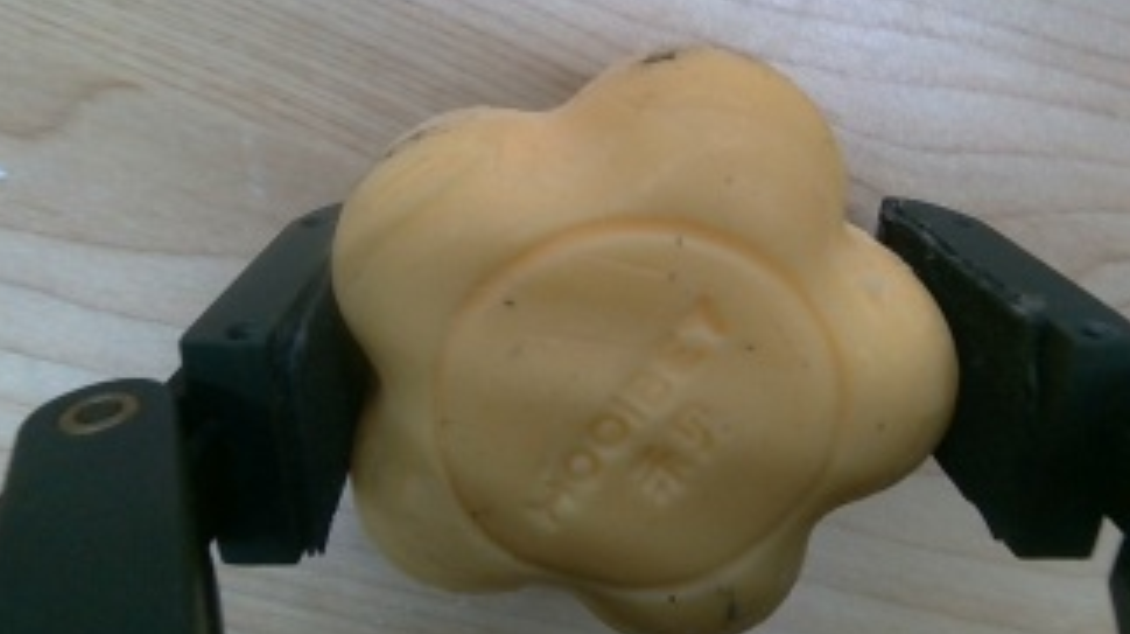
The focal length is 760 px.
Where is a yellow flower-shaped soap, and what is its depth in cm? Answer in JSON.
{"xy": [662, 352], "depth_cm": 6.4}
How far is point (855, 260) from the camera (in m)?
0.069
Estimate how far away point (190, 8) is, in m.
0.106
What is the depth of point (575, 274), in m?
0.063
